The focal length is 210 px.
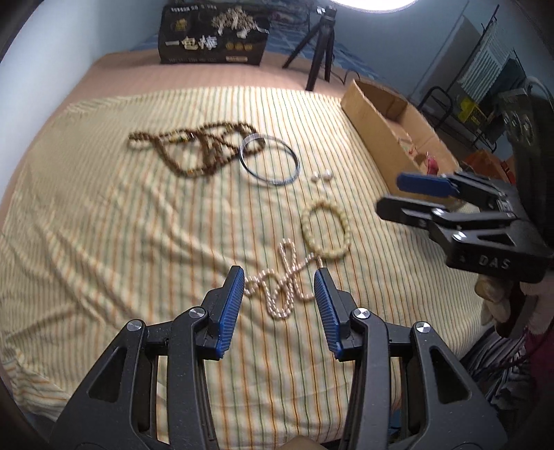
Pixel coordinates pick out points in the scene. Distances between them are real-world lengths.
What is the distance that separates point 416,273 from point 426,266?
0.03m

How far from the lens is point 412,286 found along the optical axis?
0.20 m

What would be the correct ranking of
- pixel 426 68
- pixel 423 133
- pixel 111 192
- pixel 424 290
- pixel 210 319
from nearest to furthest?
pixel 210 319 < pixel 111 192 < pixel 424 290 < pixel 423 133 < pixel 426 68

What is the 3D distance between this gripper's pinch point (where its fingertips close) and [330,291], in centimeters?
4.7

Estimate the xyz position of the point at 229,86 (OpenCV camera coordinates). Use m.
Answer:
(-0.083, -0.228, 0.311)

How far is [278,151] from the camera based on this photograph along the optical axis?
0.805ft

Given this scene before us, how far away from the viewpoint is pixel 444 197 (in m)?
0.15

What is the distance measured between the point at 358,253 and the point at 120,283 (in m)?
0.22

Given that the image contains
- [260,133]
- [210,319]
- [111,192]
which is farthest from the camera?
[260,133]

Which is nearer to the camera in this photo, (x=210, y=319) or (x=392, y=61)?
(x=210, y=319)

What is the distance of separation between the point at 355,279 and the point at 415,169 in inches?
5.72

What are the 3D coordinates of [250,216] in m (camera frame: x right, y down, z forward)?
(-0.025, -0.002, 0.196)

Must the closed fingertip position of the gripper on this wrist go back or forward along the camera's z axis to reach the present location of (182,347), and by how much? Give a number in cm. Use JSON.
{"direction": "back", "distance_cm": 7.6}

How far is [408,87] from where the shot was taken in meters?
1.55

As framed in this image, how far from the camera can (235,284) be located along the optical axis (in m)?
0.10

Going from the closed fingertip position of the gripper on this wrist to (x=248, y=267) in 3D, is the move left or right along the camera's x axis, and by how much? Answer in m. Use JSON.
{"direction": "left", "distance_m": 0.024}

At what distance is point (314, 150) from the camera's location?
0.26 m

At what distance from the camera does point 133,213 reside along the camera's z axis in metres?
0.17

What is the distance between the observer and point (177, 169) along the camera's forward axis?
197mm

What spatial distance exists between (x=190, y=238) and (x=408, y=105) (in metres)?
0.48

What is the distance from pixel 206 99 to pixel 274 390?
0.36 meters

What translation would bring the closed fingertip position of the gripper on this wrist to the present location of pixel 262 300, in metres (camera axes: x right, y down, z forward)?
(-0.012, 0.031, 0.032)

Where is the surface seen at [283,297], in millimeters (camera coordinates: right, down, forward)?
(4, 64, 167)

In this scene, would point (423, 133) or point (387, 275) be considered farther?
point (423, 133)

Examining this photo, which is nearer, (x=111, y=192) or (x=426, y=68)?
(x=111, y=192)

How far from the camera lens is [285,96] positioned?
32.2 centimetres

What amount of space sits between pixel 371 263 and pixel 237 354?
0.501 feet
